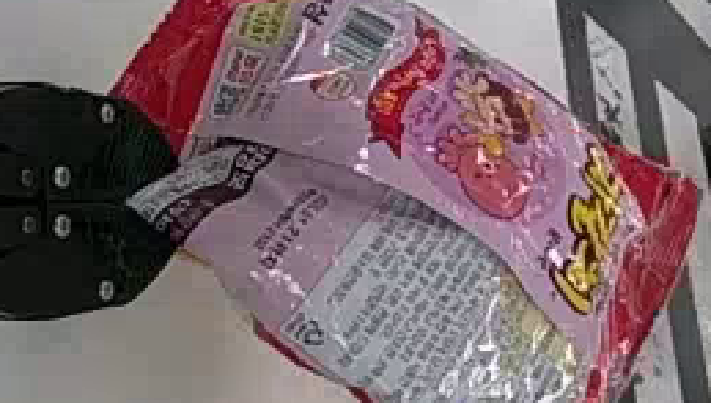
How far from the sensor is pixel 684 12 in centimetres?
398.4

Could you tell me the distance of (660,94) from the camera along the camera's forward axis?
10.314 feet

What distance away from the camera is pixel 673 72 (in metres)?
3.412

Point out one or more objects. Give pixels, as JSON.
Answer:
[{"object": "snack bag", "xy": [462, 171]}]

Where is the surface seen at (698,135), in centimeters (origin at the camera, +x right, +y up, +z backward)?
(200.0, 38.5, -341.6)

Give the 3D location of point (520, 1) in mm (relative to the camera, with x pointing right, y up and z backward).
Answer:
(155, 189, -555)

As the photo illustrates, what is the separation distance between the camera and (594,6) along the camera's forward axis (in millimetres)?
2834

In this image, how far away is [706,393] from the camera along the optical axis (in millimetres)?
2497

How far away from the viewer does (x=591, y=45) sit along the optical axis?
8.753 feet

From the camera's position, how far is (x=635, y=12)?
3239 mm

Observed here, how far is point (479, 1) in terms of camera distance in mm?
502
